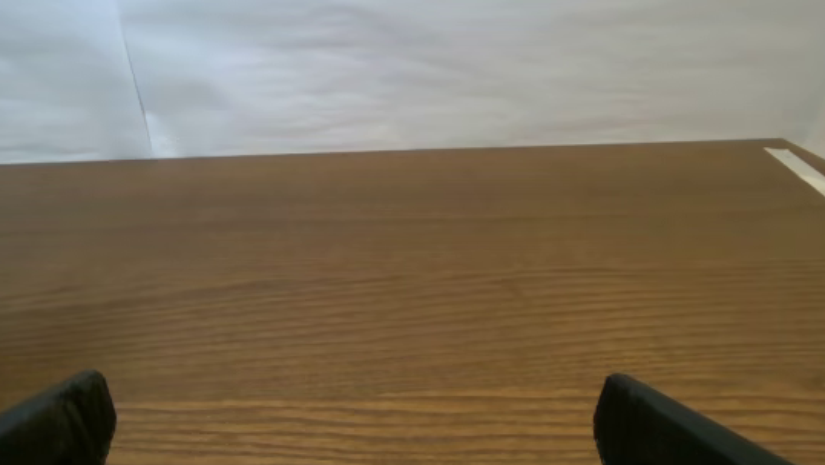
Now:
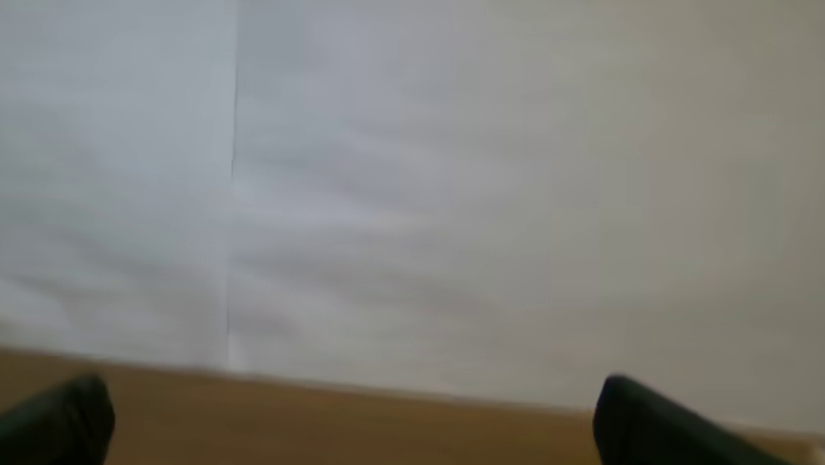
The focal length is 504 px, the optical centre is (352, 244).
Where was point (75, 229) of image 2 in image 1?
out of view
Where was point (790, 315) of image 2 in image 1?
[774, 4]
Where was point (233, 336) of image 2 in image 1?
[152, 117]
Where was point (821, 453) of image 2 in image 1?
[775, 153]
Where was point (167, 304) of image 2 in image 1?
[63, 88]
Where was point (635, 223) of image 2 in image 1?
out of view
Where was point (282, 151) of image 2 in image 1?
out of view
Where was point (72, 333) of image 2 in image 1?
out of view
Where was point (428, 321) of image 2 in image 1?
[371, 66]
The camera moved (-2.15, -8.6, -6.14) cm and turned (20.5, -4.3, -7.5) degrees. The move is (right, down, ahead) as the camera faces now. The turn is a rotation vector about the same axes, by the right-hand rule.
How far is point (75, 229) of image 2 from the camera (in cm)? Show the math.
Match in image 1: out of view, so can't triangulate
Estimated depth: about 70.0 cm
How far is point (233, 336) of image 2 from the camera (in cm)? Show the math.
Match in image 1: (152, 117)
Lens distortion: small
With the camera's turn undone = (152, 117) rotated by (-20.5, 4.3, 7.5) degrees = (206, 279)
Parallax in y = 279 - 336 = -57 px
Pixels from centre = 279 - 244 = 35 px
Depth = (focal length * move down - pixels from centre * move ahead) / parallax = (504 * (-8.6) - 35 * (-6.14)) / (-57) = (-4334.4 - (-214.9)) / (-57) = -4119.5 / (-57) = 72.3 cm
